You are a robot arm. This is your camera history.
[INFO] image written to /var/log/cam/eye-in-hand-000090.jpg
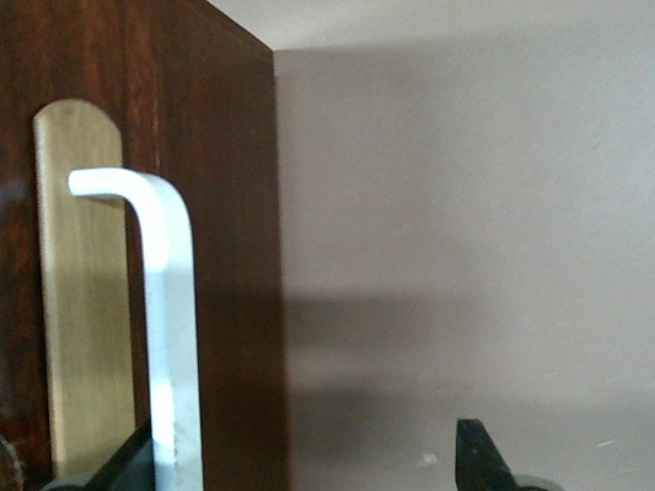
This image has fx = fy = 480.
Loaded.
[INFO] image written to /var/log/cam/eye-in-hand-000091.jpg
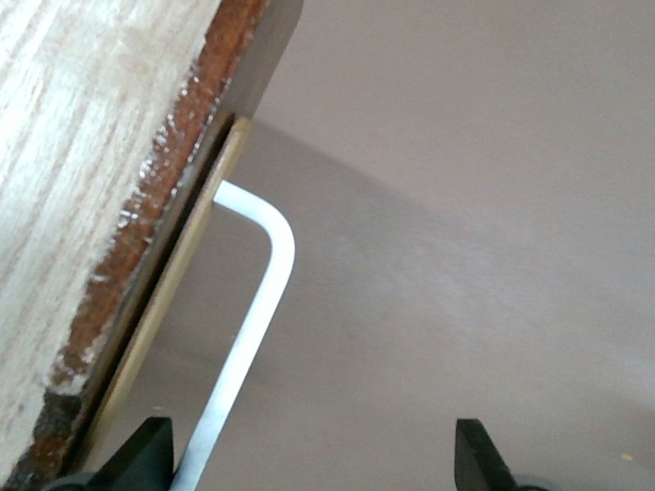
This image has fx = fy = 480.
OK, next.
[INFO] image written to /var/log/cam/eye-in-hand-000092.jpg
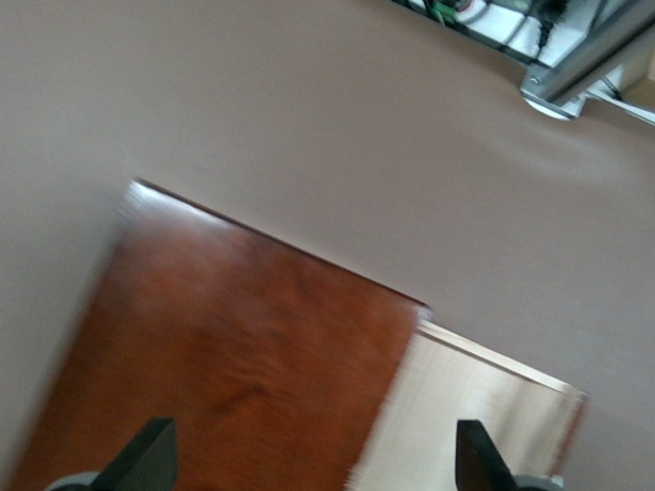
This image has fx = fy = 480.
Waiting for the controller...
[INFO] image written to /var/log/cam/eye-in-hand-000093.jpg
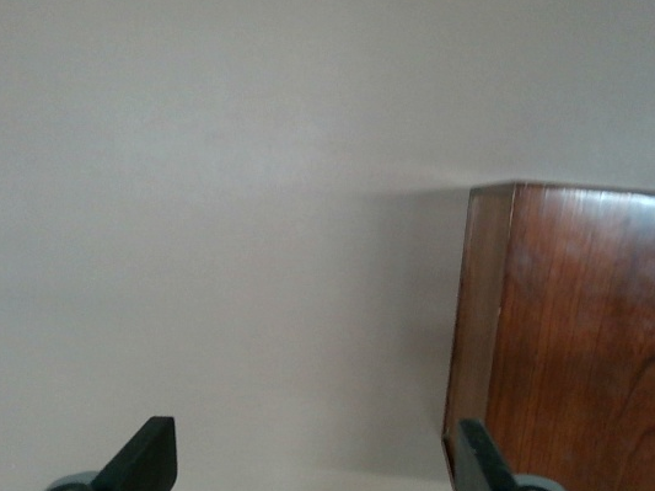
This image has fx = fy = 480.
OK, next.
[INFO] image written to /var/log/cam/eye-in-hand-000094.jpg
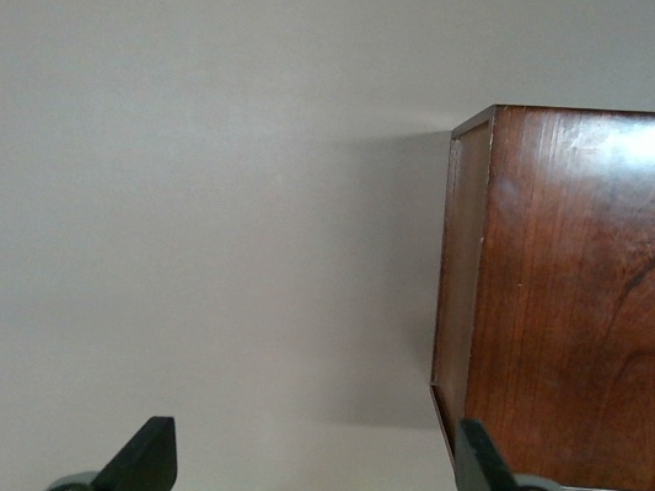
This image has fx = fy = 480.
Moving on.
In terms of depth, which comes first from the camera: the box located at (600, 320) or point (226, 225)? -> The box located at (600, 320).
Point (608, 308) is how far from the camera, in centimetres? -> 40.3 centimetres.
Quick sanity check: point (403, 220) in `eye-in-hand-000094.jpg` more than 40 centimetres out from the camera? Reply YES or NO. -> YES.
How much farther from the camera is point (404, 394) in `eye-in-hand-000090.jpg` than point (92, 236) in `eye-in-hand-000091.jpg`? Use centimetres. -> 10.1 centimetres.
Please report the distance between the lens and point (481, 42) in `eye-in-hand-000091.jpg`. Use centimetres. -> 33.7 centimetres.
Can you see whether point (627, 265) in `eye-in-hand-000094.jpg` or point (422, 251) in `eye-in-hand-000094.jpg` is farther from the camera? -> Point (422, 251) in `eye-in-hand-000094.jpg`.
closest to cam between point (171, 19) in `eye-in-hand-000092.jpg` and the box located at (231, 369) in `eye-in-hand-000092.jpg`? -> The box located at (231, 369) in `eye-in-hand-000092.jpg`.
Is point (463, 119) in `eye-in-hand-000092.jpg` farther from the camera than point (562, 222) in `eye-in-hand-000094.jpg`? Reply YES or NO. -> YES.
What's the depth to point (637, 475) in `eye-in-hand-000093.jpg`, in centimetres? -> 40.7 centimetres.
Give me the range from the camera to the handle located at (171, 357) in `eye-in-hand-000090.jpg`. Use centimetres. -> 12.3 centimetres.
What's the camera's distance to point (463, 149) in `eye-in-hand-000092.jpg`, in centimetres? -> 60.4 centimetres.
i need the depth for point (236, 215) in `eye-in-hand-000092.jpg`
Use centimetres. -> 59.9 centimetres.
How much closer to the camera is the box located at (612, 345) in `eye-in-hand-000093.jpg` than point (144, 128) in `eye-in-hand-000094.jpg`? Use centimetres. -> 23.4 centimetres.
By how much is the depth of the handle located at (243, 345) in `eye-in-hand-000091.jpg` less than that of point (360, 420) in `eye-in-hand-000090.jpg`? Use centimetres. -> 13.1 centimetres.
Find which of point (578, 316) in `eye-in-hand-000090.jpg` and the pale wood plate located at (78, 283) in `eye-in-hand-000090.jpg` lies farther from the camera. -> Point (578, 316) in `eye-in-hand-000090.jpg`.
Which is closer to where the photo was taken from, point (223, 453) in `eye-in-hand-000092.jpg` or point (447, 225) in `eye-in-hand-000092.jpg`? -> Point (223, 453) in `eye-in-hand-000092.jpg`.
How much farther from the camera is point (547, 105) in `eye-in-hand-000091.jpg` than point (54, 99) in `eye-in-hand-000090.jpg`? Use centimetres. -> 20.5 centimetres.
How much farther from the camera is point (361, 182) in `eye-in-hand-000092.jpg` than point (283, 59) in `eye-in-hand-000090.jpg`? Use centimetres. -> 31.8 centimetres.
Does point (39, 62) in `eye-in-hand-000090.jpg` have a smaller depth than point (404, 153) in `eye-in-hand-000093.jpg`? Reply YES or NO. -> YES.
